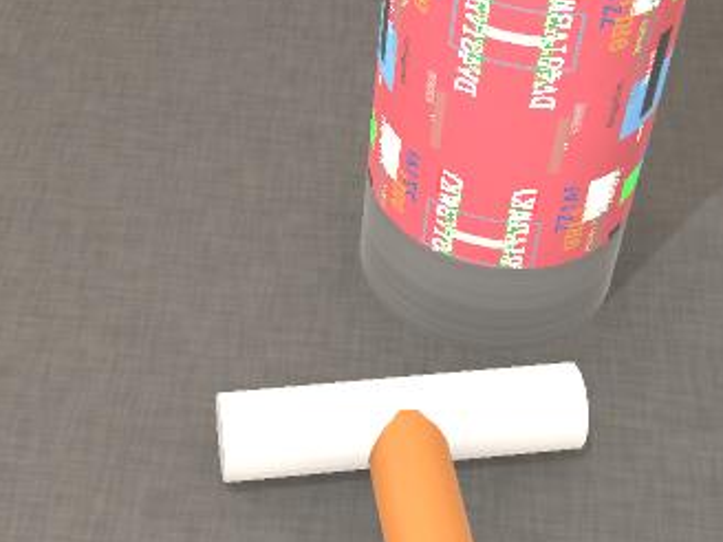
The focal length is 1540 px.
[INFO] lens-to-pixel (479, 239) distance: 473 mm
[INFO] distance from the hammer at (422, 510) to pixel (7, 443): 131 mm
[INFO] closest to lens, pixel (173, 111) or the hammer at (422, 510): the hammer at (422, 510)
